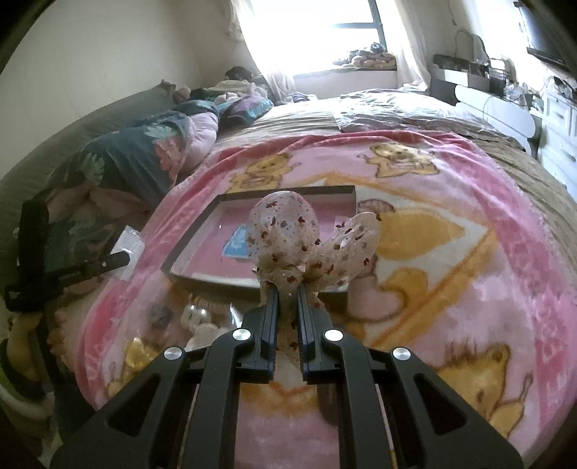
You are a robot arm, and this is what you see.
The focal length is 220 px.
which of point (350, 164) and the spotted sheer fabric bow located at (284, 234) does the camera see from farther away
Point (350, 164) is the more distant one.
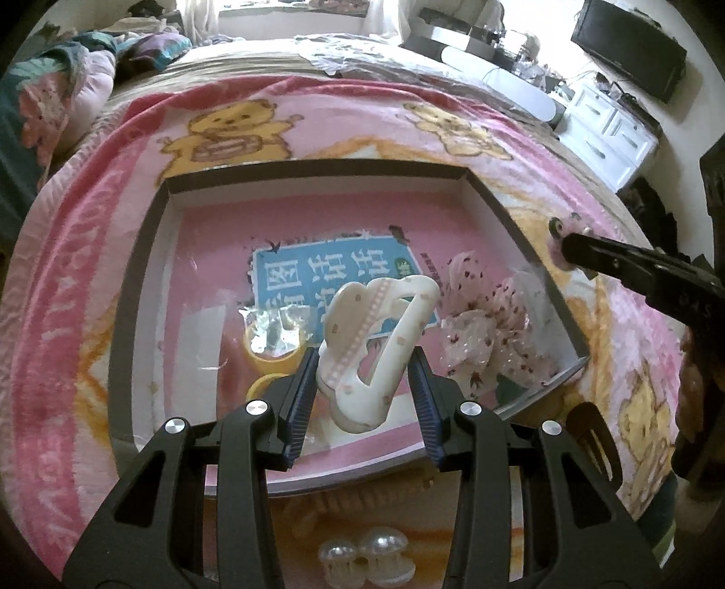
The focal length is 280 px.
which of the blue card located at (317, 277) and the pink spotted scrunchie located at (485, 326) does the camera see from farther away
The blue card is the more distant one.
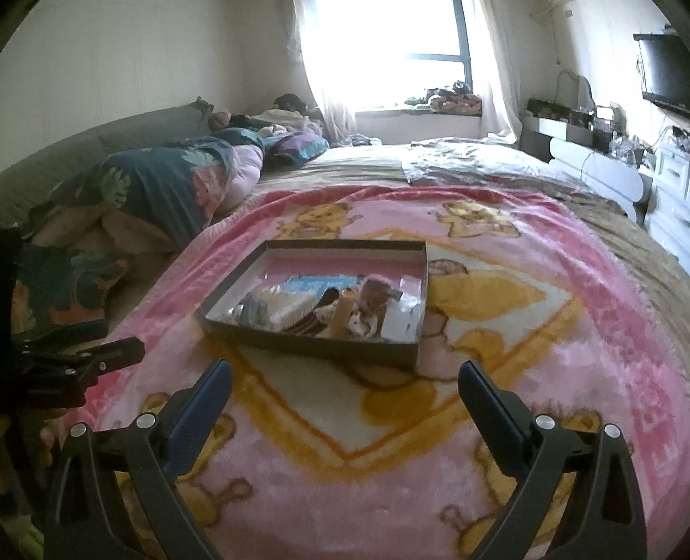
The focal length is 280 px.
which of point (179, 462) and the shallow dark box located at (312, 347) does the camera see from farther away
The shallow dark box located at (312, 347) is the more distant one.
